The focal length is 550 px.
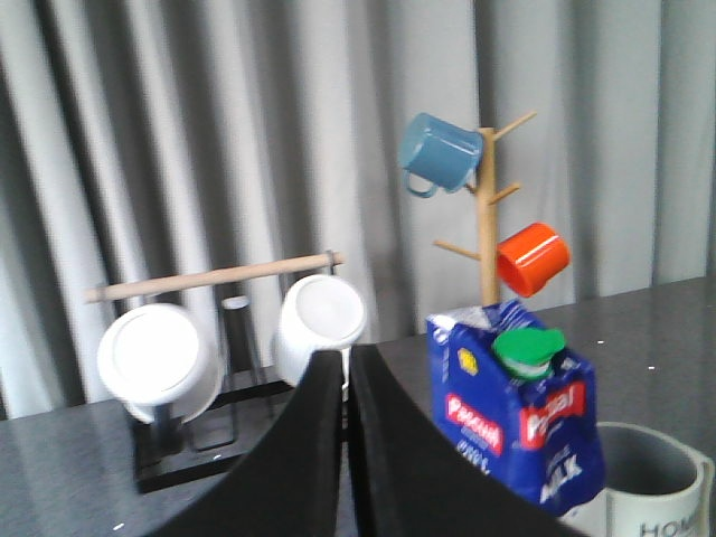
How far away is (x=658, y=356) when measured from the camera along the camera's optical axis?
0.673 metres

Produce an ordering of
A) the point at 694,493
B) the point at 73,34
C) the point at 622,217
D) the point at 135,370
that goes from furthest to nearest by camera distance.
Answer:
the point at 622,217
the point at 73,34
the point at 135,370
the point at 694,493

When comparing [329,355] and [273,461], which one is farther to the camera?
[329,355]

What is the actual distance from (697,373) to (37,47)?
2.590ft

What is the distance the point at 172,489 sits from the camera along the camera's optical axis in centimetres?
49.6

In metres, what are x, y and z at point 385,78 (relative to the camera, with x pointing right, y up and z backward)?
(0.035, 0.220, -0.731)

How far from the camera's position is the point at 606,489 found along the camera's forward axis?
31.3 cm

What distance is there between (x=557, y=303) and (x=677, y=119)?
0.343m

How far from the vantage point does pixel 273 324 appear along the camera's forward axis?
0.718 meters

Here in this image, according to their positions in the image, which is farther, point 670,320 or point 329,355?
point 670,320

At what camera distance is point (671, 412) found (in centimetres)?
55.7

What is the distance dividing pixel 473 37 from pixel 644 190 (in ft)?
1.245

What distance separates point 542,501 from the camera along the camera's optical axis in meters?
0.270

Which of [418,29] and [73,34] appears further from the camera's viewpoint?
[418,29]

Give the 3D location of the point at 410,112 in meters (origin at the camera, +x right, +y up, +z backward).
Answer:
(0.069, 0.176, -0.734)

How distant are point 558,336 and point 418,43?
0.517 metres

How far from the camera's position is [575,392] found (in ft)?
0.937

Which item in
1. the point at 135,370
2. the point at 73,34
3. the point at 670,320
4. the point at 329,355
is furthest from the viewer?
the point at 670,320

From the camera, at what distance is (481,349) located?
0.940ft

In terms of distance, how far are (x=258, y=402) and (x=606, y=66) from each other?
66.3 cm

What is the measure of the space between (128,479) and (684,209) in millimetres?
887

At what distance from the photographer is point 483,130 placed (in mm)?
622

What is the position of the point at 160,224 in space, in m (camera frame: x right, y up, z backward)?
(-0.236, 0.023, -0.655)
